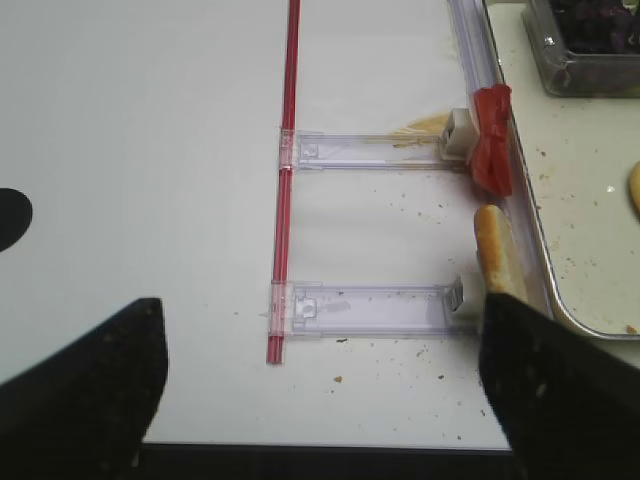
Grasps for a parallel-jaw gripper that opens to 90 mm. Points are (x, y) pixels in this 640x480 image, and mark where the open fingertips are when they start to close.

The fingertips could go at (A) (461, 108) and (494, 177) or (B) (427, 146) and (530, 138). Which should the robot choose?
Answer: B

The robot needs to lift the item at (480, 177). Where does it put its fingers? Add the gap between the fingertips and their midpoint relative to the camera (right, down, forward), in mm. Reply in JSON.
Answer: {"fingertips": [[437, 143], [520, 144]], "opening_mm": 62, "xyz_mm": [120, -55, 375]}

